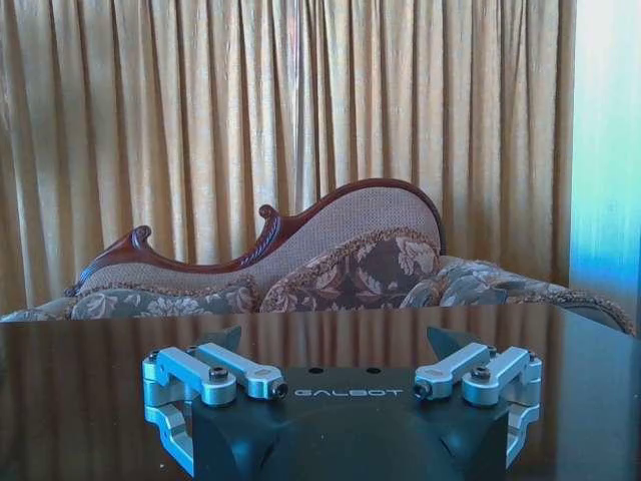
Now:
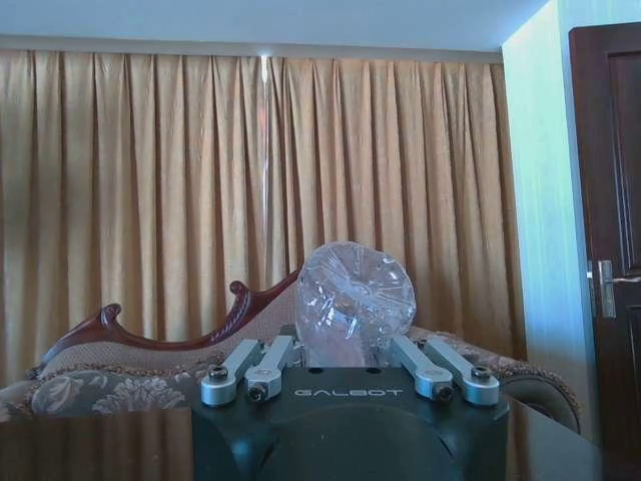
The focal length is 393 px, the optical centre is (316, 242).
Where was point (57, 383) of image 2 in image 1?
[94, 299]
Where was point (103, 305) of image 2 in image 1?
[134, 227]
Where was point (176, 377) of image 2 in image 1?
[207, 298]
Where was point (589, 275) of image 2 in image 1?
out of view
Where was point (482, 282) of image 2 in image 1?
[524, 214]
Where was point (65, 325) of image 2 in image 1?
[100, 245]
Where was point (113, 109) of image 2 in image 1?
[133, 21]
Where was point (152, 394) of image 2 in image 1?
[184, 313]
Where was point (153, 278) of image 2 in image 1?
[182, 203]
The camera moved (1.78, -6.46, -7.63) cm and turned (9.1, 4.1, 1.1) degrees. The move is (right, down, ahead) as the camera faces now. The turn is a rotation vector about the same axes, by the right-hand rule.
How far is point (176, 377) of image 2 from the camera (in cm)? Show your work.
Match in image 1: (207, 298)
Lens distortion: small
Corrected for the turn = (207, 298) rotated by (-9.1, -4.1, -1.1) degrees = (173, 368)
Parallax in y = 368 − 377 = -9 px, too small to triangulate
Estimated depth ≈ 152.6 cm
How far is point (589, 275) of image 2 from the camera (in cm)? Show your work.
Match in image 1: out of view, so can't triangulate
Estimated depth ≈ 166.5 cm
